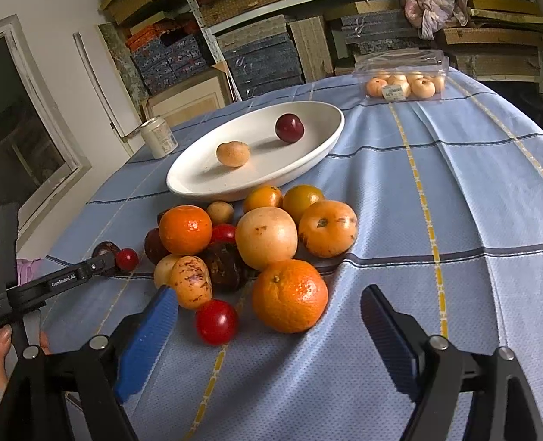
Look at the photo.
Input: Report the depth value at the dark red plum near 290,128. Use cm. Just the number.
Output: 34
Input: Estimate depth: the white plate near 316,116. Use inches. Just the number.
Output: 15
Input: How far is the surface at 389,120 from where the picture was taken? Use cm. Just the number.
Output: 33
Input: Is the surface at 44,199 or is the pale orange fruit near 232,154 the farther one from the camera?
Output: surface at 44,199
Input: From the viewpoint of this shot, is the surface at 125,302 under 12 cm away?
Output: nope
